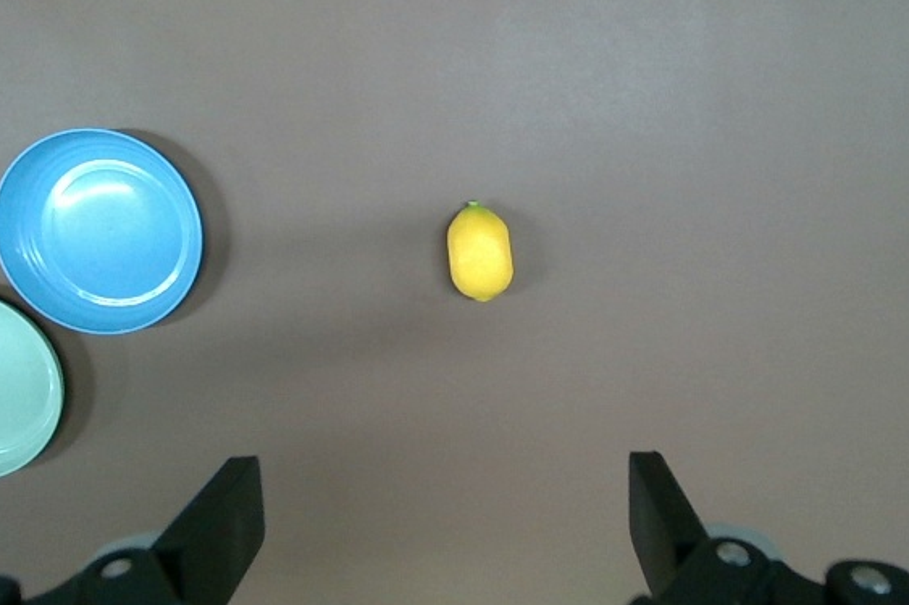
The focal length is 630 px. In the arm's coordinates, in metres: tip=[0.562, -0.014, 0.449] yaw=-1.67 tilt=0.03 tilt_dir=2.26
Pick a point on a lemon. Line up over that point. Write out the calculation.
Lemon: pixel (478, 236)
Going straight down, the gripper lands at: (482, 241)
Offset right in the picture ≈ -0.003 m
Offset up in the picture ≈ 0.004 m
Picture right, in the arm's axes = (cos(yaw), sin(yaw)) = (cos(-1.67), sin(-1.67)) = (-0.099, -0.995)
Picture up, in the arm's axes = (-sin(yaw), cos(yaw)) = (0.995, -0.099)
Move = offset right * picture right + offset up * picture up = -0.003 * (-0.099, -0.995) + 0.004 * (0.995, -0.099) = (0.004, 0.003) m
New position = tip + move = (0.562, -0.014) + (0.004, 0.003) = (0.566, -0.011) m
Length of the move = sqrt(0.004^2 + 0.003^2) = 0.005 m
Lined up before the move (within 0.02 m)? 0.005 < 0.02, so yes
